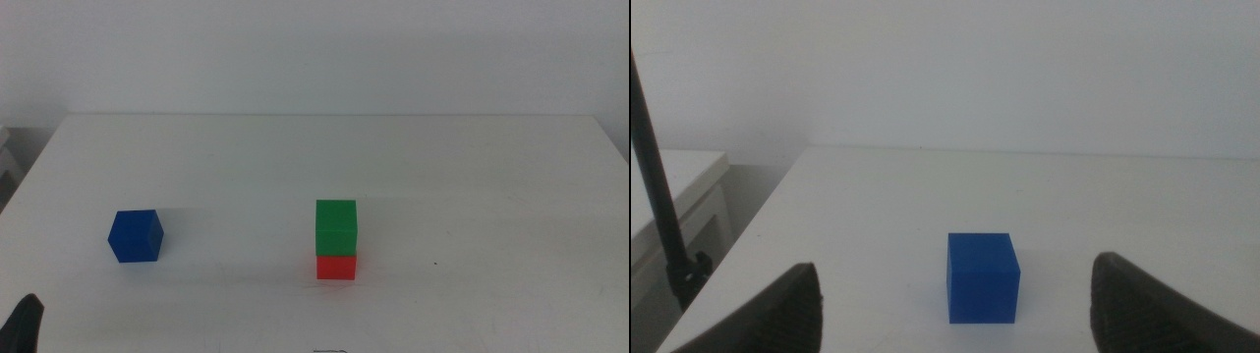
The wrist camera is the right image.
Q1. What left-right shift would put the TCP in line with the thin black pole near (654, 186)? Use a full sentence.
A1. Measured sideways from the fingers, the position of the thin black pole near (654, 186) is 0.289 m to the left.

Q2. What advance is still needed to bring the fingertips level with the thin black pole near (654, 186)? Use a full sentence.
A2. The fingertips would come level with the thin black pole near (654, 186) after a forward move of 0.308 m.

